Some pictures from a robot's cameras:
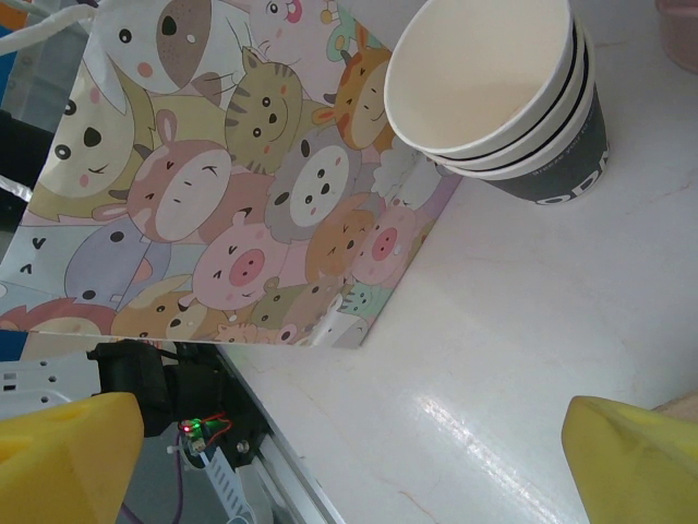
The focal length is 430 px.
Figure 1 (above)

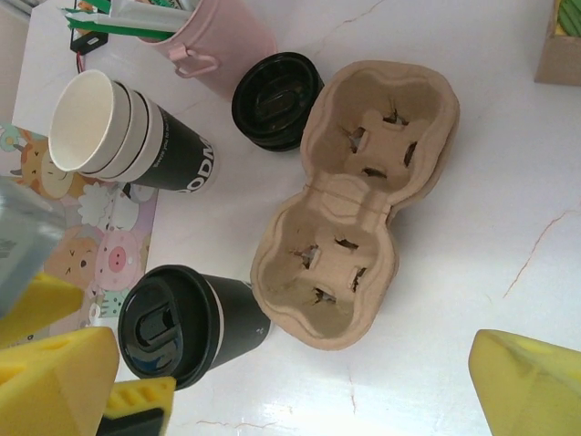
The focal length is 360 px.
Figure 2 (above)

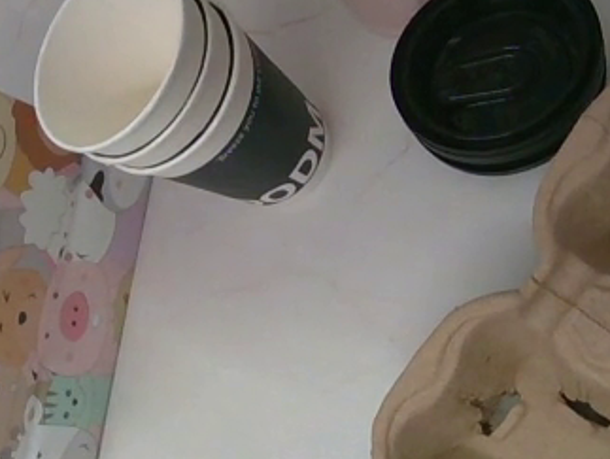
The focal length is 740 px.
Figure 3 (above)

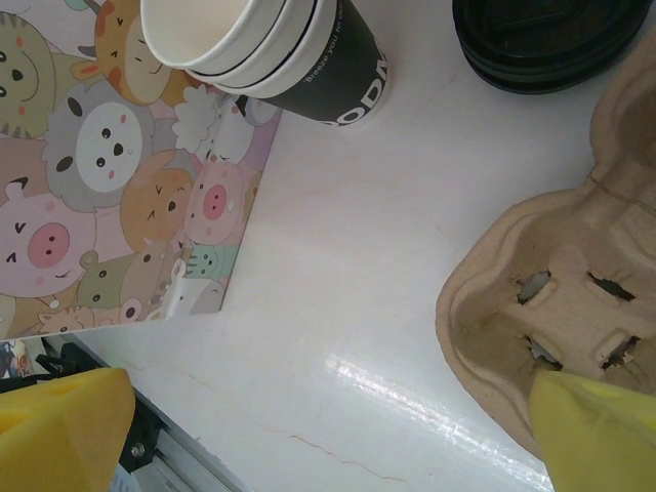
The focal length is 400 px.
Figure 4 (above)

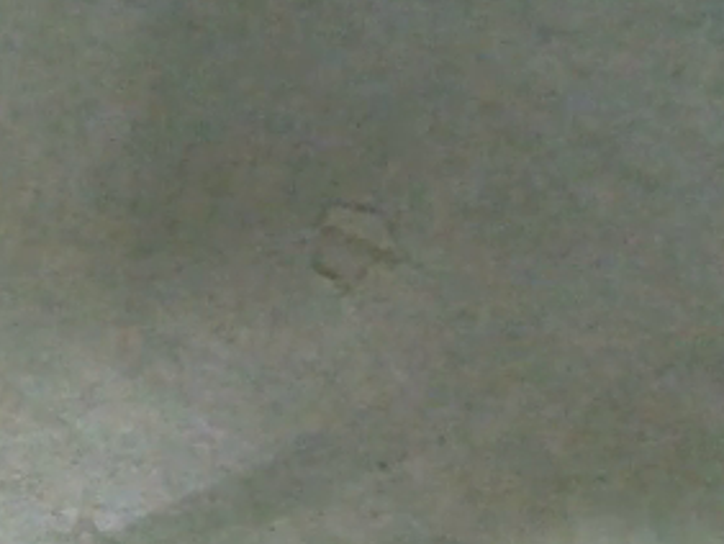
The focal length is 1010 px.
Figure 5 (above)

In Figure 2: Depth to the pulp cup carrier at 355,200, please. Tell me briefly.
0.257m from the camera.
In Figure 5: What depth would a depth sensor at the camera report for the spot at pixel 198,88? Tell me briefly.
That's 0.072m.
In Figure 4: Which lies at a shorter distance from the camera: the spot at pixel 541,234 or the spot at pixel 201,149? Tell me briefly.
The spot at pixel 541,234 is closest.
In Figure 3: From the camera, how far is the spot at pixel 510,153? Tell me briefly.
Roughly 0.317m from the viewpoint.
